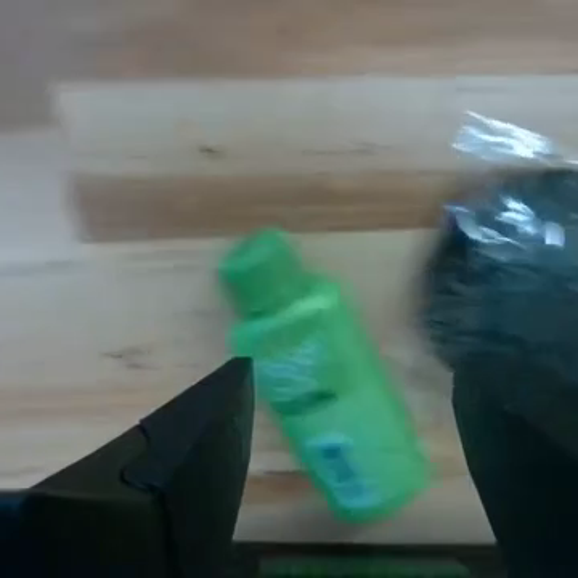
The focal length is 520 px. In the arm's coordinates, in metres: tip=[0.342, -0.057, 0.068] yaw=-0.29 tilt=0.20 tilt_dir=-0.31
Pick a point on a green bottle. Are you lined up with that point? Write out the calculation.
Green bottle: at (331, 398)
Where the gripper would land: (316, 317)
Offset right in the picture ≈ 0.004 m
Offset up in the picture ≈ -0.026 m
Picture right, in the arm's axes = (cos(yaw), sin(yaw)) = (cos(-0.29), sin(-0.29)) = (0.958, -0.286)
Picture up, in the arm's axes = (-sin(yaw), cos(yaw)) = (0.286, 0.958)
Move = offset right × picture right + offset up × picture up = 0.004 × (0.958, -0.286) + (-0.026) × (0.286, 0.958) = (-0.004, -0.026) m
New position = tip + move = (0.342, -0.057) + (-0.004, -0.026) = (0.338, -0.083) m
Distance to move = √((-0.004)² + (-0.026)²) = 0.026 m
Lined up (within 0.02 m)? 0.026 ≥ 0.02, so no
